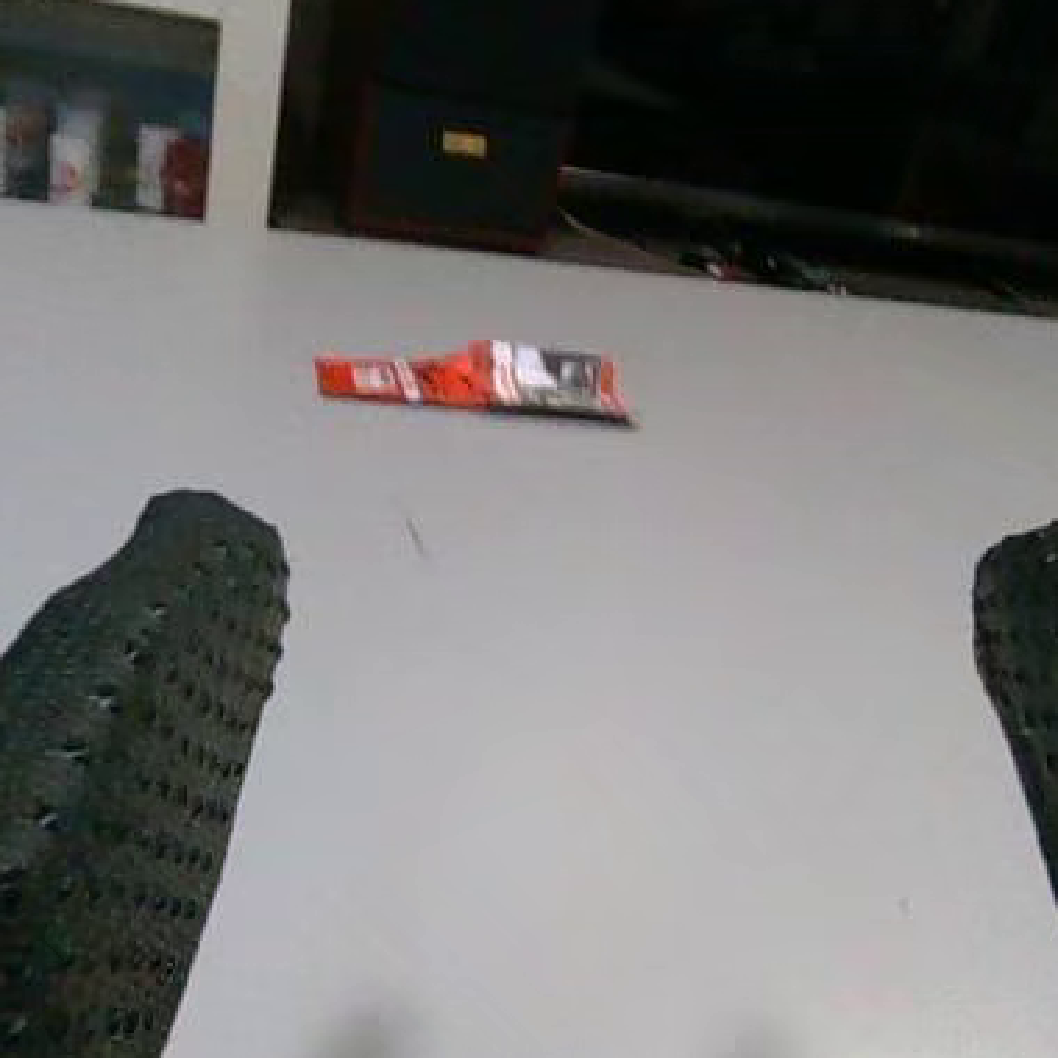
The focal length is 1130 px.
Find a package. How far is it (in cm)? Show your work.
Location: (516, 377)
Endpoints: (319, 360), (615, 386)
Size in pixels = √((615 − 319)² + (386 − 360)²) = 297 px
True size ≈ 13.9 cm
Distance from the camera = focal length × true size / size in pixels = 1130 × 13.9 / 297 = 52.9 cm
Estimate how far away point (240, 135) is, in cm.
107.2
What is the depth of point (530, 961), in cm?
22.4
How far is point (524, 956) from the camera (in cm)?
22.5
